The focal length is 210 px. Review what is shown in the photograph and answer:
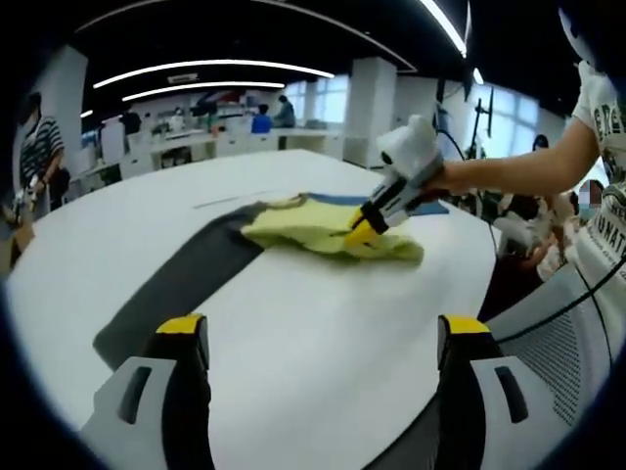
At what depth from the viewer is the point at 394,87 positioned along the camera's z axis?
3578mm

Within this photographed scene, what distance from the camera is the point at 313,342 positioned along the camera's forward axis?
0.659ft

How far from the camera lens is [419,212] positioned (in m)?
0.525

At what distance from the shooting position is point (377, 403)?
0.454 ft

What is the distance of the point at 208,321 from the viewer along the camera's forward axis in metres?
0.203

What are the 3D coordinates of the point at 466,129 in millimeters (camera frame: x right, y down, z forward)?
(2851, -2000, 2977)

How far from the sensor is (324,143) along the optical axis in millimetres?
2915

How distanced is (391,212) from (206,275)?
0.276 meters

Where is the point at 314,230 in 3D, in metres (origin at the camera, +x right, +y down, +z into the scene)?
(-0.011, -0.002, 0.330)

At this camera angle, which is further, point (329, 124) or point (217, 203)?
point (329, 124)

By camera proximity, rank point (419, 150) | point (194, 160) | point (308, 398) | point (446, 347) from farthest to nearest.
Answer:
point (194, 160) > point (419, 150) > point (308, 398) > point (446, 347)

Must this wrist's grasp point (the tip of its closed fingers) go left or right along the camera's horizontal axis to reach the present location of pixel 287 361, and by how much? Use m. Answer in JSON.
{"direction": "left", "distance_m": 0.032}

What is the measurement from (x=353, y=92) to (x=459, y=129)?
2.353 meters

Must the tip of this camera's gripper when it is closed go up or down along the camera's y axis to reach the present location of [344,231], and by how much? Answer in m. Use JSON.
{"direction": "up", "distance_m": 0.050}

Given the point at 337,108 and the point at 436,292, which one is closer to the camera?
the point at 436,292

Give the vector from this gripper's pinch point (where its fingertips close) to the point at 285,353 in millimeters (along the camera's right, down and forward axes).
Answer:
(-34, 75, 61)

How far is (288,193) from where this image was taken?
1.862ft

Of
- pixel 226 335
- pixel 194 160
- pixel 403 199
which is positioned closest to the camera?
pixel 226 335

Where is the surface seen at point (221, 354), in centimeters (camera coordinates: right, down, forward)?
(-10.4, 12.8, 17.0)

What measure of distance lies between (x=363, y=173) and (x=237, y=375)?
32.24 inches

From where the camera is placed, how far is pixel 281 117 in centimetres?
373.8

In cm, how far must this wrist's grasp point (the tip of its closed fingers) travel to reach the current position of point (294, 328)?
11.0

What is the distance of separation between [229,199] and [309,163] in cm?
51.3

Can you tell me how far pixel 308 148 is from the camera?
3.142 m

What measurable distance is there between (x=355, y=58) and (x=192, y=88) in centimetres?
417.6

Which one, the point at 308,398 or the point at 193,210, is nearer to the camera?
the point at 308,398

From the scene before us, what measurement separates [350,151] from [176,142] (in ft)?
10.944
